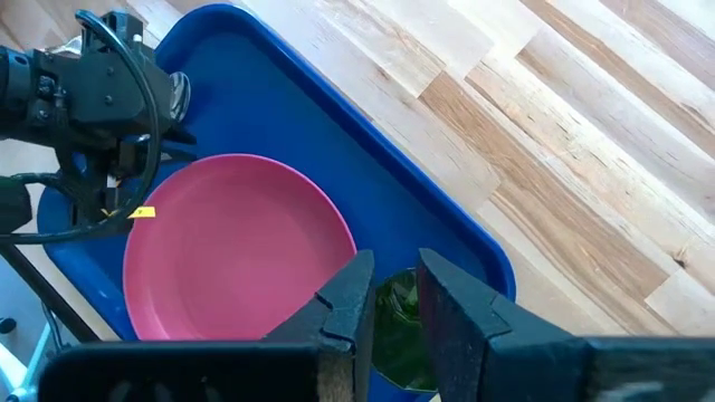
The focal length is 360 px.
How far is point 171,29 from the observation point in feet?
1.260

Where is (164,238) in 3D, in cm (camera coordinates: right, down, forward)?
(-21.3, 3.9, 38.4)

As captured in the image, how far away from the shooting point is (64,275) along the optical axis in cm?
41.4

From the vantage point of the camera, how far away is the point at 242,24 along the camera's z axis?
37.7 cm

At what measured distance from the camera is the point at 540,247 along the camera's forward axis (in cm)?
35.0

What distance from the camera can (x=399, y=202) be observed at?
0.369m

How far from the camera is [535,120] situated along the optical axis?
13.74 inches

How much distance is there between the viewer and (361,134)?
364 millimetres

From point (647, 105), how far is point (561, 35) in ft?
0.337

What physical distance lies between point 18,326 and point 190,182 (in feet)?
4.912

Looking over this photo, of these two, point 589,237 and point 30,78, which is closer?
point 30,78

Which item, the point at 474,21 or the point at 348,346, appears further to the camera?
the point at 474,21

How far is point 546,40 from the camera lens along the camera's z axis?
1.136ft

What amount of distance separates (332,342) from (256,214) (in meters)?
0.343

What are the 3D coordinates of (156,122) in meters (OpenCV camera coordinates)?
(-0.145, -0.056, 0.252)

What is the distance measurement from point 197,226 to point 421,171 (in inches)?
9.64

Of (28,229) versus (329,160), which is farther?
(28,229)

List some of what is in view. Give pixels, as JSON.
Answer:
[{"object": "cup", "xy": [398, 324]}]
